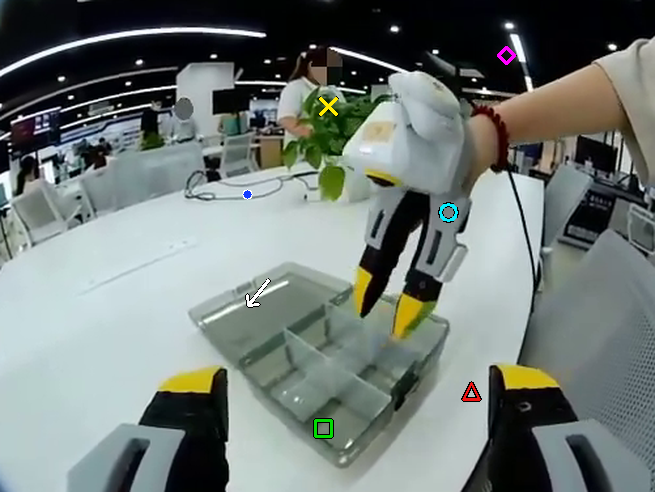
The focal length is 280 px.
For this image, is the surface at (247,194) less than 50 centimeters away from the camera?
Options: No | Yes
No
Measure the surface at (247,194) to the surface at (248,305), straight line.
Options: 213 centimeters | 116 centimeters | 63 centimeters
63 centimeters
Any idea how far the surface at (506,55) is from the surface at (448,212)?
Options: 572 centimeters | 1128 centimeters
572 centimeters
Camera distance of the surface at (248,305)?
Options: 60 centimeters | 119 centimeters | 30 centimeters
30 centimeters
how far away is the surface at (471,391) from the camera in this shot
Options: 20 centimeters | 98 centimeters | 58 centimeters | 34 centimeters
20 centimeters
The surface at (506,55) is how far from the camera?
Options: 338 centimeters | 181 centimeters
338 centimeters
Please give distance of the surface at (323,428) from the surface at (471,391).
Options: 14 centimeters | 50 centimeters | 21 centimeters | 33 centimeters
14 centimeters
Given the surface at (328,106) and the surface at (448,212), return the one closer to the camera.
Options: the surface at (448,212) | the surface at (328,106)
the surface at (448,212)
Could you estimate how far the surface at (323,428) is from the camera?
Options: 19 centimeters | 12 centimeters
19 centimeters
